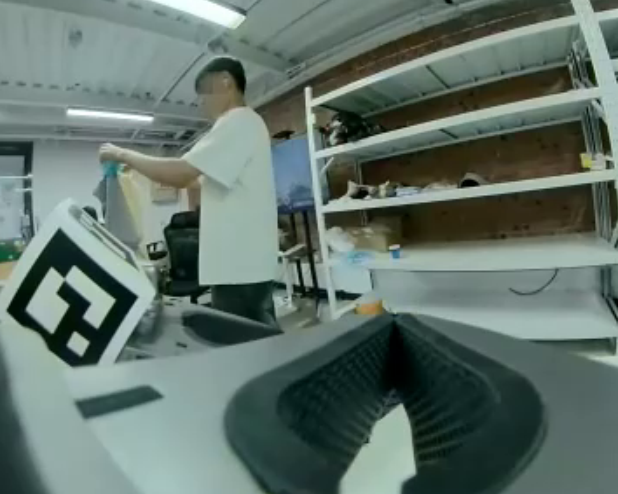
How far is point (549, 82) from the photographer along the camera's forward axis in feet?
3.385

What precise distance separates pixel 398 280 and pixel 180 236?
2.234 meters

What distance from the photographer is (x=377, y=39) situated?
183.2 centimetres

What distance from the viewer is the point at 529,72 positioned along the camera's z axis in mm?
1098

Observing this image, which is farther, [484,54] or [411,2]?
[411,2]

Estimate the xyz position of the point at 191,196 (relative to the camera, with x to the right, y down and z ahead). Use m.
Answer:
(-2.394, -0.926, 5.396)

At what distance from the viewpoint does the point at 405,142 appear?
161.4 centimetres

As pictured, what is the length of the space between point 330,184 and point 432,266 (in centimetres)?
148.0

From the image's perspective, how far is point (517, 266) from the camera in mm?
1060

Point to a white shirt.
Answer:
(238, 208)

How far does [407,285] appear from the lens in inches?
86.17

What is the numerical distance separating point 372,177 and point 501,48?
150.1 centimetres

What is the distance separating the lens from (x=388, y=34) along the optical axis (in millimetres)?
1736

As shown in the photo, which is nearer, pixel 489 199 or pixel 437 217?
pixel 489 199

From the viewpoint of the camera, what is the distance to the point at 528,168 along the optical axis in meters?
1.318

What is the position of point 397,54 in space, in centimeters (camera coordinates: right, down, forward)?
(67.5, -167.6, 182.7)

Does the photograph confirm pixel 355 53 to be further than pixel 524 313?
Yes

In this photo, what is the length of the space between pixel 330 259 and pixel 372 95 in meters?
1.267
